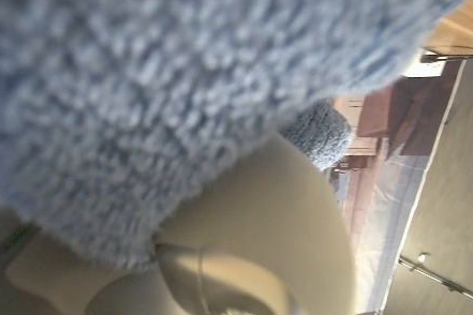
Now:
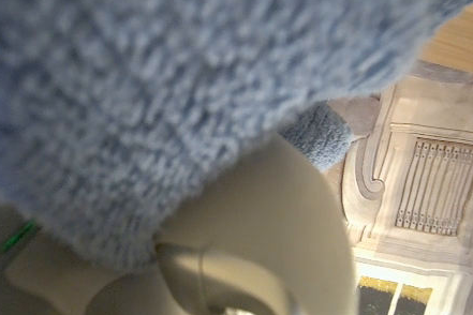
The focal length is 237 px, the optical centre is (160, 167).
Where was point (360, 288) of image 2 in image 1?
hidden
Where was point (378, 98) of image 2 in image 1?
hidden
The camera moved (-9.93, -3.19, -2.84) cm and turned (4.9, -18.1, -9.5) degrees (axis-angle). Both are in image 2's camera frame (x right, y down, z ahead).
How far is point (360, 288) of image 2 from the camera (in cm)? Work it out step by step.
Match in image 1: hidden, so can't triangulate
Depth ≈ 55.6 cm
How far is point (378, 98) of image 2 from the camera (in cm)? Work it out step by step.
Match in image 1: hidden, so can't triangulate
Depth ≈ 48.9 cm
